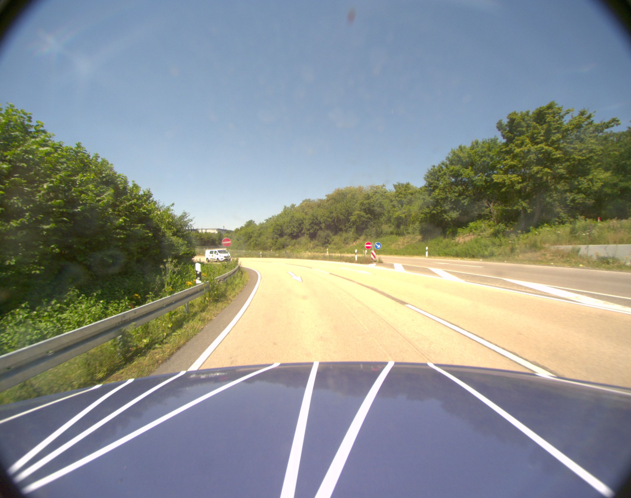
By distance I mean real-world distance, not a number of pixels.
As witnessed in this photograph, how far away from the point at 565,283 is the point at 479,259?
13.2m

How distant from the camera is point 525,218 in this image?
2136 centimetres

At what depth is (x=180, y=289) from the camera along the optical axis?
30.7 feet

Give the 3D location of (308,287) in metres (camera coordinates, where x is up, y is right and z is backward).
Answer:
(-1.53, -0.35, -9.54)

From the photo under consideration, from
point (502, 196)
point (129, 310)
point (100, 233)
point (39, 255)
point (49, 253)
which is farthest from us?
point (502, 196)

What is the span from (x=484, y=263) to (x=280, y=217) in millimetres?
69330

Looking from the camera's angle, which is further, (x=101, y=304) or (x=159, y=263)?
(x=159, y=263)

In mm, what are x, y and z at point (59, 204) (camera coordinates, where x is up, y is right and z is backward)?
(1157, -6372, -5493)

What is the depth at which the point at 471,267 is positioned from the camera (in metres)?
13.5

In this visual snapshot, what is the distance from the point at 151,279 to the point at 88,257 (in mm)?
3015

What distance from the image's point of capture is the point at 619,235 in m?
11.1

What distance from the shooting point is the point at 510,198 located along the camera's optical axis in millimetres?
24132

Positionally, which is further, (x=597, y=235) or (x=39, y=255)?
(x=597, y=235)

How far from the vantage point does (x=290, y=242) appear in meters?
69.3

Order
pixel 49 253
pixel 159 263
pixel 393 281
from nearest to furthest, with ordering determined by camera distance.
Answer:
1. pixel 49 253
2. pixel 393 281
3. pixel 159 263

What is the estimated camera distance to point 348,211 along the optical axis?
2097 inches

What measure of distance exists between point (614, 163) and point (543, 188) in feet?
56.6

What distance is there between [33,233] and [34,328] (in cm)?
219

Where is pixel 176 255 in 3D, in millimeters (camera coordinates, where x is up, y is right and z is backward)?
(-280, -8768, -13860)

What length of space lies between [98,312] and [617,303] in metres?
12.7

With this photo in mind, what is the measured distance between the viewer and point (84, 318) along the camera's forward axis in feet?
15.0

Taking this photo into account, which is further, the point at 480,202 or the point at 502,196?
the point at 480,202

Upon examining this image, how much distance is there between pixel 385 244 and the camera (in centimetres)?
3824
